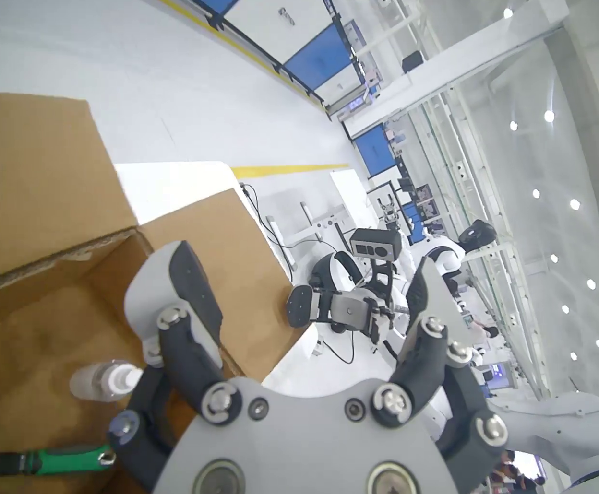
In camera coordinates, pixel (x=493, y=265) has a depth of 18 ft.
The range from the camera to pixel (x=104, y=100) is 4 ft.
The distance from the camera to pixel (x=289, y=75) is 12 ft.
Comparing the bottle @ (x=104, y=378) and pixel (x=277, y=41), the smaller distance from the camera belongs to the bottle @ (x=104, y=378).
